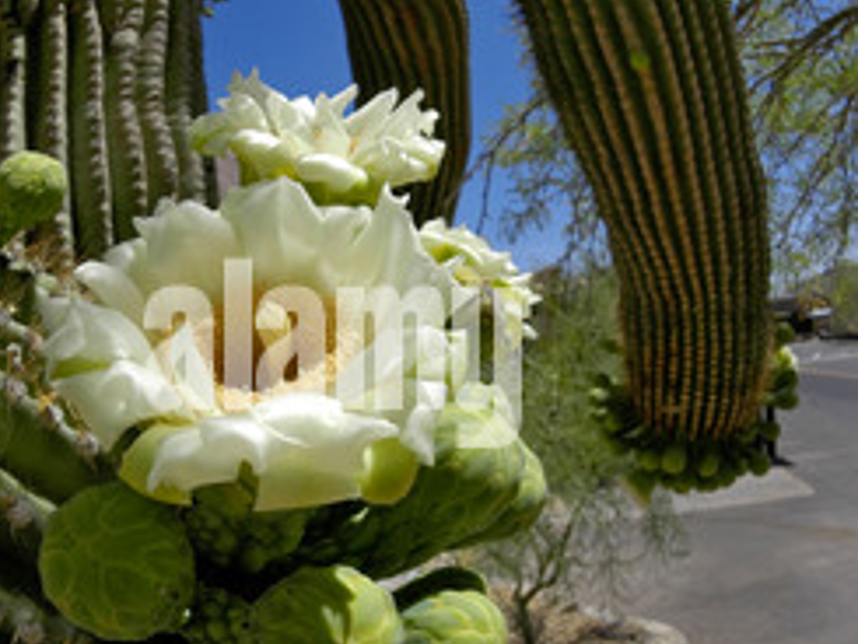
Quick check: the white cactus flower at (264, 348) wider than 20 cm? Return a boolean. false
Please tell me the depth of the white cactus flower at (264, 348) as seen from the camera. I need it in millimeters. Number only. 366
